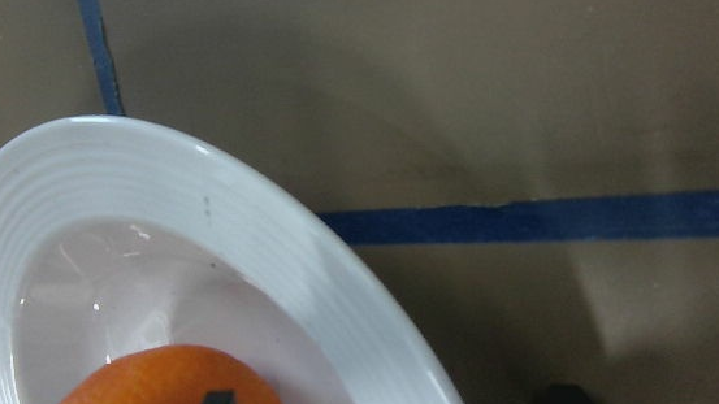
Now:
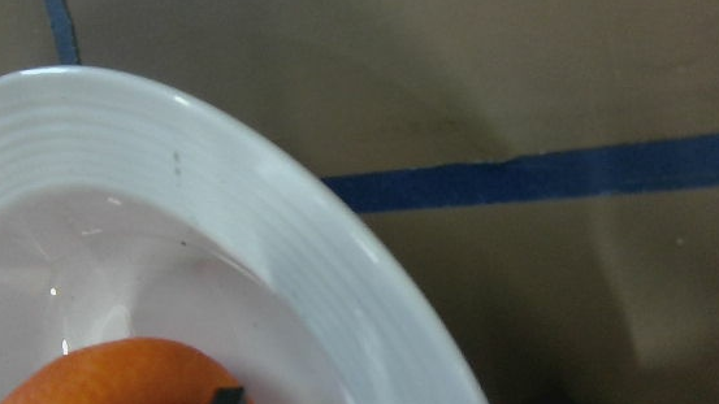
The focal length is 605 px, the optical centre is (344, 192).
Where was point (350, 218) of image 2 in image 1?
[357, 263]
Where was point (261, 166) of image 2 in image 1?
[280, 213]
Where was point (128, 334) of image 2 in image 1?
[167, 341]
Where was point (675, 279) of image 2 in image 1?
[652, 318]
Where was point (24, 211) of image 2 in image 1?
[71, 235]
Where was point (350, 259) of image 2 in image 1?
[357, 297]
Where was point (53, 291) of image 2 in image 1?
[96, 306]
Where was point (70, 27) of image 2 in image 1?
[110, 66]
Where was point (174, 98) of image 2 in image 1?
[204, 149]
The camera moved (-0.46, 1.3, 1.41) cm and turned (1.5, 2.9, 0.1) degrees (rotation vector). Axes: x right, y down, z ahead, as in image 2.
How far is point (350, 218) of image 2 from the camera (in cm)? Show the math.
In image 1: (357, 263)
Lens distortion: small
Corrected for the turn = (357, 263) rotated by (-1.5, -2.9, -0.1) degrees = (326, 279)
Disparity in y = 279 − 218 = 61 px
Pixels from centre = 279 − 192 = 87 px
Depth = (focal length × move down − pixels from centre × move ahead) / disparity = (605 × 1.3 − 87 × 1.41) / 61 = (786.5 − 122.67) / 61 = 663.83 / 61 = 10.9 cm
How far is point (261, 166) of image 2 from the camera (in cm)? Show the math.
In image 1: (280, 213)
Lens distortion: small
Corrected for the turn = (280, 213) rotated by (-1.5, -2.9, -0.1) degrees = (249, 229)
Disparity in y = 229 − 166 = 63 px
Pixels from centre = 229 − 192 = 37 px
Depth = (focal length × move down − pixels from centre × move ahead) / disparity = (605 × 1.3 − 37 × 1.41) / 63 = (786.5 − 52.17) / 63 = 734.33 / 63 = 11.7 cm
